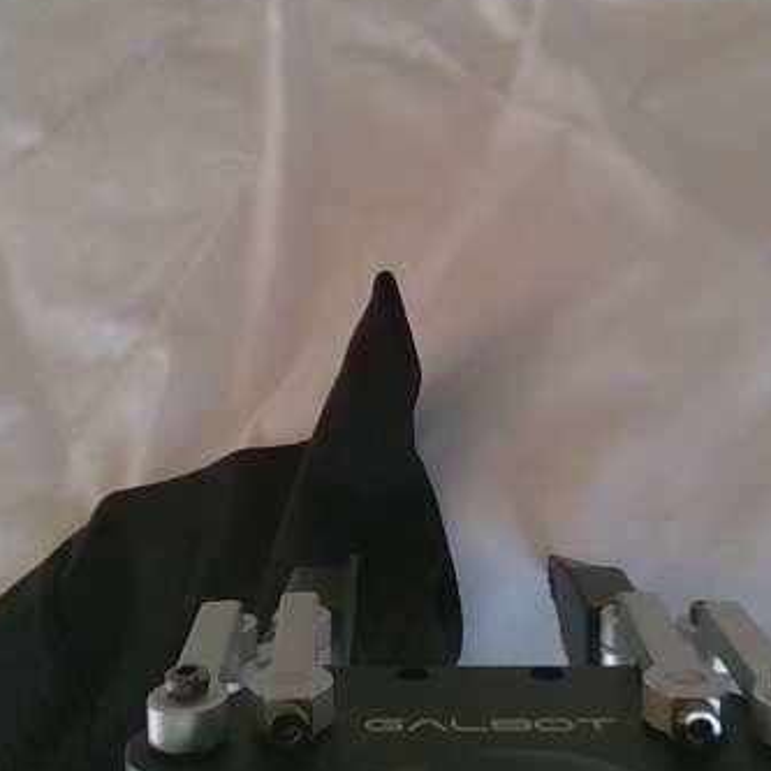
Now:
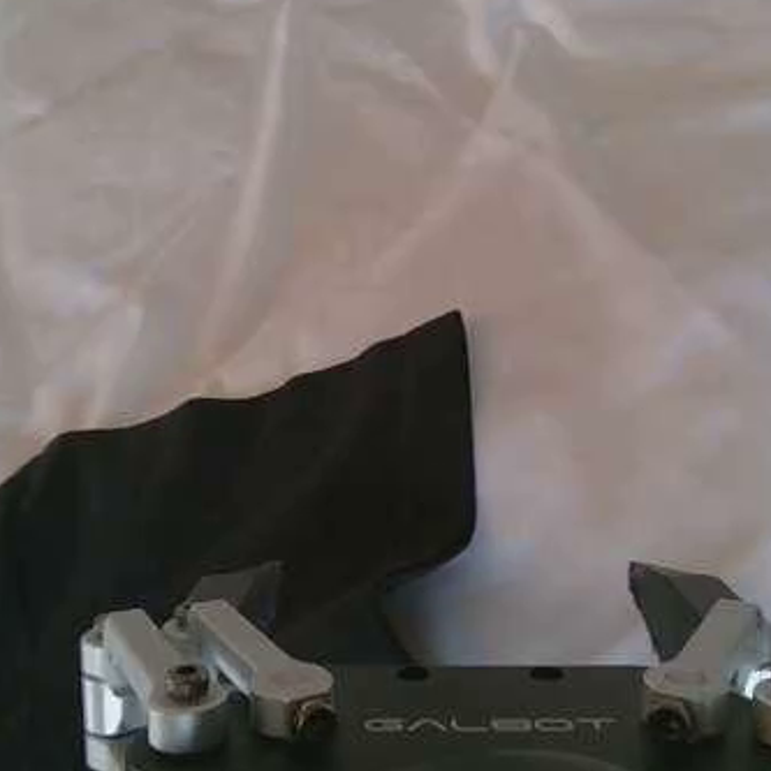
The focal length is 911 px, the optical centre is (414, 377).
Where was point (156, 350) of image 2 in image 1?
[189, 394]
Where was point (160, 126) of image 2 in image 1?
[161, 140]
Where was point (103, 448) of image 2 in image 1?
[147, 514]
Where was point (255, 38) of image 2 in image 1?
[248, 28]
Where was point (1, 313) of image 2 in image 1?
[23, 367]
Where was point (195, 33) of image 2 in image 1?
[184, 32]
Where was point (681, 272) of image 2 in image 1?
out of view
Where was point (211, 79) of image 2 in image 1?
[208, 81]
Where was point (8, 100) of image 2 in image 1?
[1, 131]
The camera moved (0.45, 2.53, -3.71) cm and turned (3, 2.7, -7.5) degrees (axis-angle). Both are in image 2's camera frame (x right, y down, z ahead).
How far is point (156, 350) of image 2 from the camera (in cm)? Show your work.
Match in image 1: (189, 394)
Lens distortion: small
Corrected for the turn = (189, 394) rotated by (-3, -2.7, 7.5) degrees = (139, 409)
Disparity in y = 409 − 350 = 59 px
Pixels from centre = 409 − 377 = 32 px
Depth = (focal length × move down − pixels from centre × move ahead) / disparity = (911 × 2.53 − 32 × (-3.71)) / 59 = (2304.83 − (-118.72)) / 59 = 2423.55 / 59 = 41.1 cm
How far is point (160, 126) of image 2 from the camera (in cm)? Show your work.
Match in image 1: (161, 140)
Lens distortion: small
Corrected for the turn = (161, 140) rotated by (-3, -2.7, 7.5) degrees = (148, 154)
Disparity in y = 154 − 126 = 28 px
Pixels from centre = 154 − 377 = -223 px
Depth = (focal length × move down − pixels from centre × move ahead) / disparity = (911 × 2.53 − (-223) × (-3.71)) / 28 = (2304.83 − 827.33) / 28 = 1477.5 / 28 = 52.8 cm
